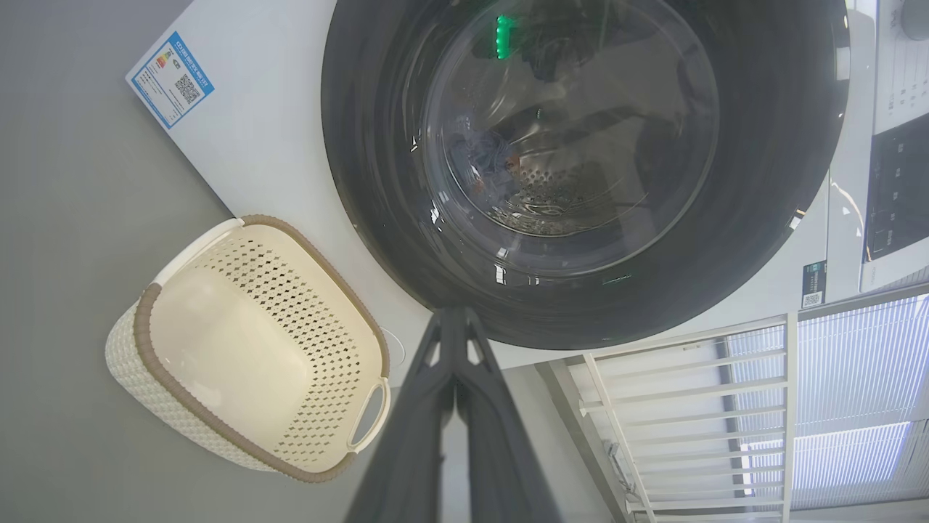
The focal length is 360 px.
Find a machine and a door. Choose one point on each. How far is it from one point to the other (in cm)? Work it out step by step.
Machine: pixel (268, 130), depth ≈ 42.8 cm
Door: pixel (377, 182), depth ≈ 39.7 cm
Difference in the image plane ≈ 15.9 cm
Depth difference = 42.8 − 39.7 = 3.1 cm
Distance = √(difference in the image plane² + depth difference²) = √(15.9² + 3.1²) = 16.2 cm
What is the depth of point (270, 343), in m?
0.520
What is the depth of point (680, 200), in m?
0.368
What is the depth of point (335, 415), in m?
0.486
